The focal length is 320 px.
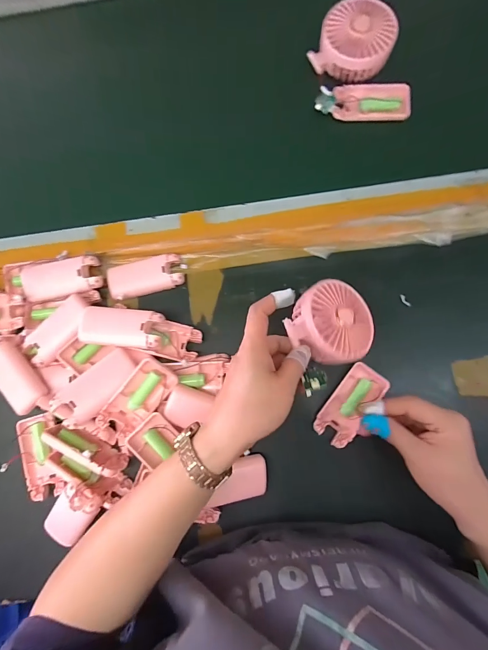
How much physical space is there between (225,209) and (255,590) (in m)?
0.39

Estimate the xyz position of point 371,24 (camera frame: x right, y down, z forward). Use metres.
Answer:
(0.155, -0.363, 0.385)

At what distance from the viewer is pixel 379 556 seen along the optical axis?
0.28 metres

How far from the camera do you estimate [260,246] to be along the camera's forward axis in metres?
0.40

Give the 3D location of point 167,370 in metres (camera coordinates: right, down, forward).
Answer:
(-0.086, 0.050, 0.354)

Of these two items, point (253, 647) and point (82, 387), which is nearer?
point (253, 647)

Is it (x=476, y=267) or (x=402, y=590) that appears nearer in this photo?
(x=402, y=590)

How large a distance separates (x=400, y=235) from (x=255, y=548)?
38.4cm

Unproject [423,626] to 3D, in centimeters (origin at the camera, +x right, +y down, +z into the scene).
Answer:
(12.3, 20.6, 21.7)

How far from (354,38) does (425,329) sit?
14.62 inches

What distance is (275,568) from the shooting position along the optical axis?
26.6 centimetres

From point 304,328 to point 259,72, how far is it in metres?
0.50

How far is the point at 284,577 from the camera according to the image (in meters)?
0.26

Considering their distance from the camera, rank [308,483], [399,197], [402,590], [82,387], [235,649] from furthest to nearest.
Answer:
[308,483]
[399,197]
[82,387]
[402,590]
[235,649]

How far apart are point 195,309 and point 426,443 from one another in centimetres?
29.0

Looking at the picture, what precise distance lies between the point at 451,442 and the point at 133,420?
1.048 feet

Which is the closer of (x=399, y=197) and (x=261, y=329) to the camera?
(x=261, y=329)

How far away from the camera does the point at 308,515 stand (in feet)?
1.40

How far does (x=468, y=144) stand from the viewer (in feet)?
1.87

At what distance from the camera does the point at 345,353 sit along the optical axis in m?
0.33

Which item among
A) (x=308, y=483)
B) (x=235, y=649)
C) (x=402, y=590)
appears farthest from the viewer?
(x=308, y=483)

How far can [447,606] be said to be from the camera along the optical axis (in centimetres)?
23.3

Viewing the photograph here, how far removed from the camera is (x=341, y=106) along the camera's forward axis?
1.355ft
